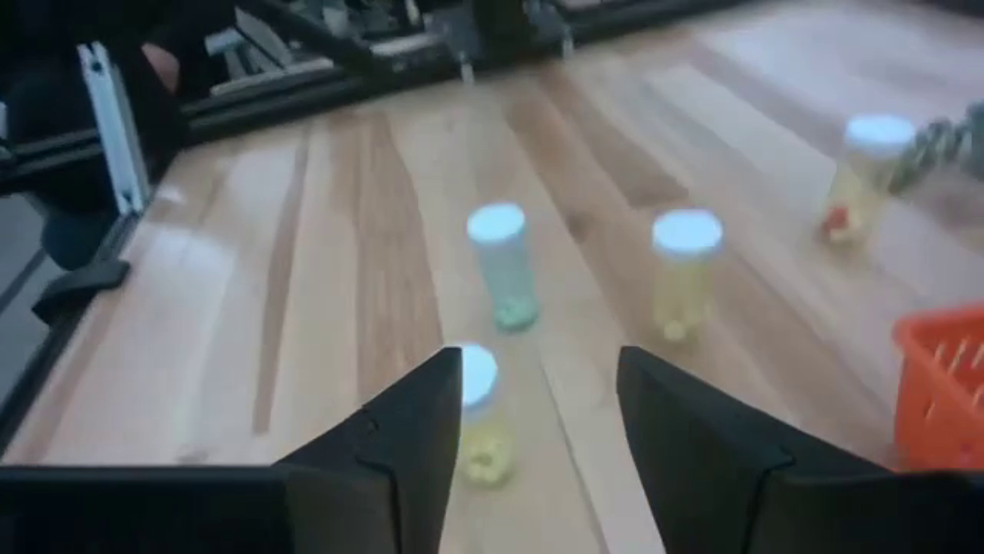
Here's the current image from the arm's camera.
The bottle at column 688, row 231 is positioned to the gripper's right.
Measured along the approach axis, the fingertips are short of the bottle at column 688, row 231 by 3.7 in.
